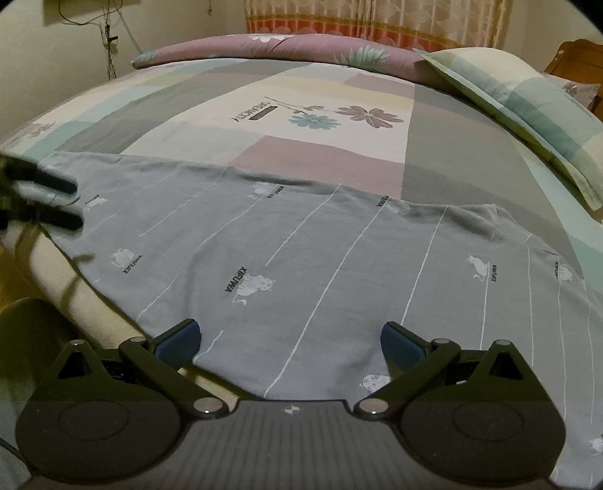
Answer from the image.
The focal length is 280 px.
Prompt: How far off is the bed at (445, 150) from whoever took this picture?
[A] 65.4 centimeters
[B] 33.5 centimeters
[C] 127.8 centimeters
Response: [B]

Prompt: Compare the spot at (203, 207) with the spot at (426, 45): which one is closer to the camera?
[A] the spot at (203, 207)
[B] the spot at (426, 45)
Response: [A]

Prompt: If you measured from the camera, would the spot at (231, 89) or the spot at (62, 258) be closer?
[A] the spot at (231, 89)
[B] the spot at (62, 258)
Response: [B]

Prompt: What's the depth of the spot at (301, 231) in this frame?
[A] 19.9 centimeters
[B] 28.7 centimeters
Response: [A]

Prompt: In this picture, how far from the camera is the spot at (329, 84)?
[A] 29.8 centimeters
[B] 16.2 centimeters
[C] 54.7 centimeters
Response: [C]

